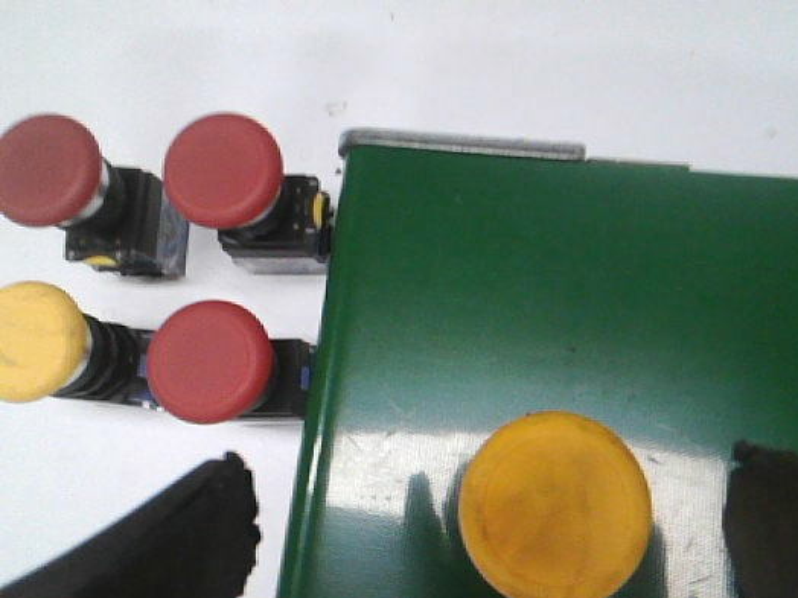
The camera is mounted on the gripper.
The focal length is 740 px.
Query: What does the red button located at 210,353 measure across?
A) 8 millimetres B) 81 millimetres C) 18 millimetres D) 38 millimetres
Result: D
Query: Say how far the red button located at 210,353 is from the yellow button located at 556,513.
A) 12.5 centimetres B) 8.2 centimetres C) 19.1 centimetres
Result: A
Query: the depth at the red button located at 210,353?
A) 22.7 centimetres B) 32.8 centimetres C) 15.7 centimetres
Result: A
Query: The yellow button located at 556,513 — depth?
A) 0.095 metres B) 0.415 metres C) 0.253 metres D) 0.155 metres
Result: D
